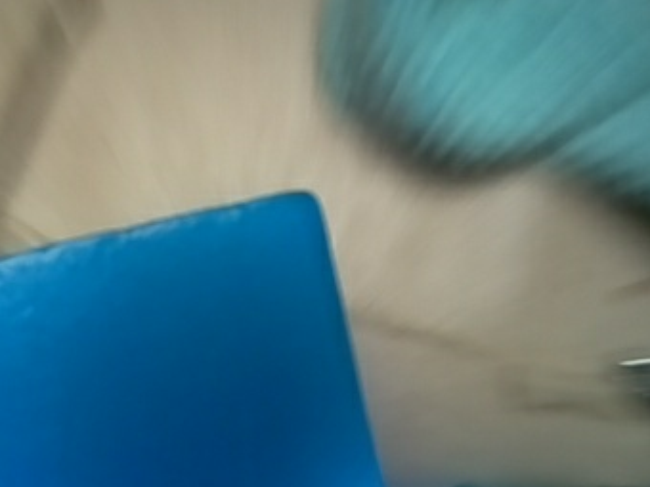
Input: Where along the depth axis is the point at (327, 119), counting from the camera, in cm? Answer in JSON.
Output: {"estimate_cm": 9.0}
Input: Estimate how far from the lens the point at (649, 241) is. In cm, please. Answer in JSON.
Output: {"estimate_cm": 9.3}
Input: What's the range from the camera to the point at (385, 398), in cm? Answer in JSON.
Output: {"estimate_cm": 8.7}
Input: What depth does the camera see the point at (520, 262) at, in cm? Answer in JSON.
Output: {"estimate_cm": 9.1}
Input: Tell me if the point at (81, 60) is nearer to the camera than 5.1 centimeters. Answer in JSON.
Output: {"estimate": false}
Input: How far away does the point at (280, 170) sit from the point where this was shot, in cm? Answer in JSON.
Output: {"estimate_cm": 8.9}
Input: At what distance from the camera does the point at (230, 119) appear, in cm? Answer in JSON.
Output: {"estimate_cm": 8.9}
